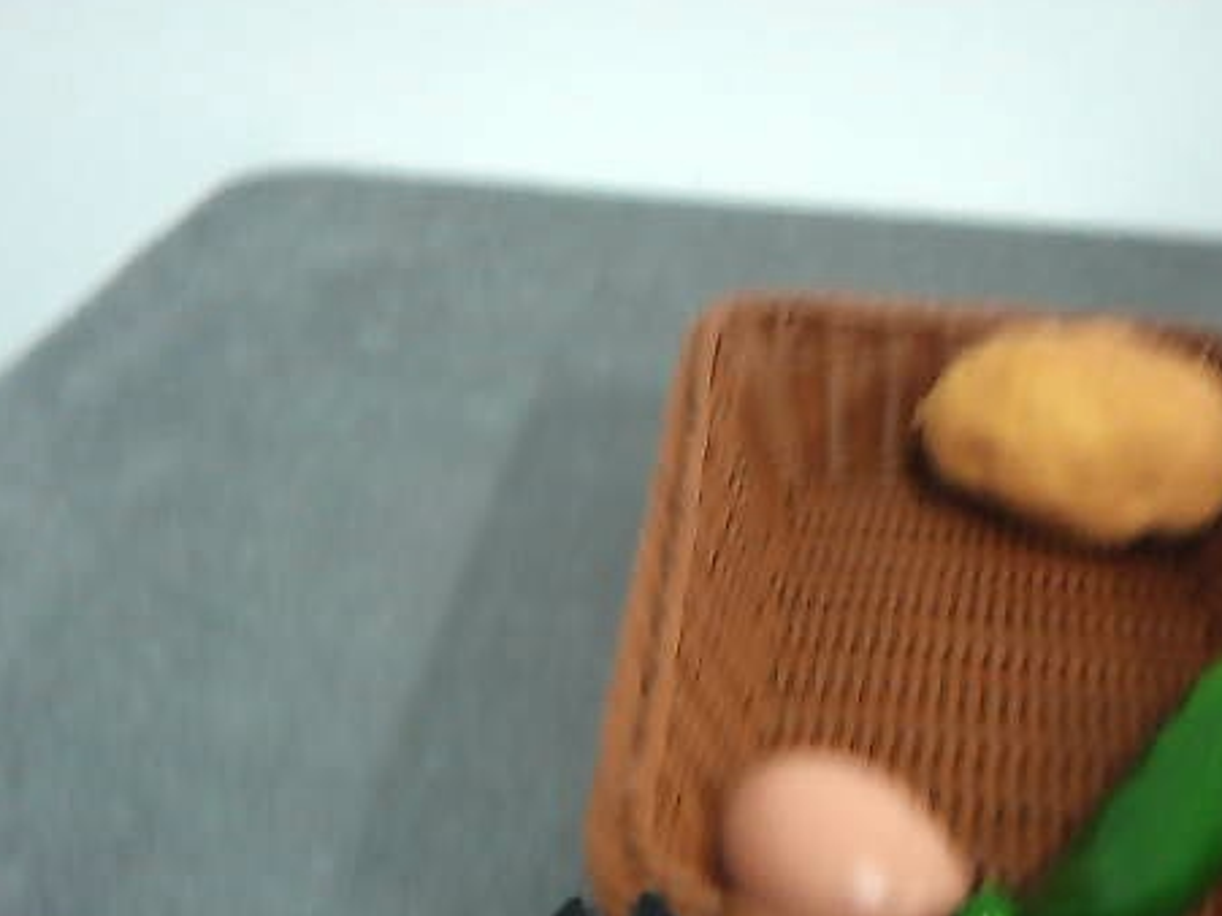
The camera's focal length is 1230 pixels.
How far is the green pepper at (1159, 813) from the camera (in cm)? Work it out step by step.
Real size ≈ 2.8 cm
Edges: (1124, 776), (1220, 876)
Size in the image = √((1220 − 1124)² + (876 − 776)²) = 139 px
Distance = focal length × real size / size in the image = 1230 × 2.8 / 139 = 24.8 cm
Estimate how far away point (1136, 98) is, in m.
0.647
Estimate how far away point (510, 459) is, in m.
0.444
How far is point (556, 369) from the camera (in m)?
0.506
